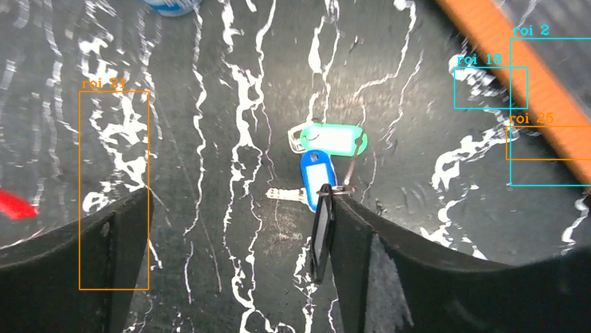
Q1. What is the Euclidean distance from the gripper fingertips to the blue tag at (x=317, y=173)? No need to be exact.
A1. 121 millimeters

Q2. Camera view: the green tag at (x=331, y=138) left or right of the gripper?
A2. Right

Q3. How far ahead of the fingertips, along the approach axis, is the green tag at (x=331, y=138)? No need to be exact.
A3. 91 millimeters

